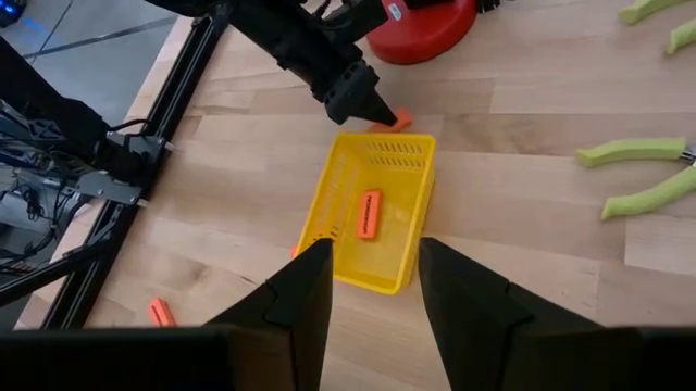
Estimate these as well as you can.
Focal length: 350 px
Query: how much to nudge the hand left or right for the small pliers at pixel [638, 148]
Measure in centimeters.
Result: Right by 23.2 cm.
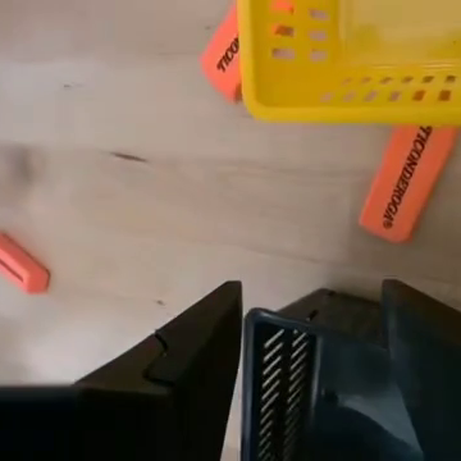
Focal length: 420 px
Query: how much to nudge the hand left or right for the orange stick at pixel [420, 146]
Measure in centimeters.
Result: Right by 4.3 cm.
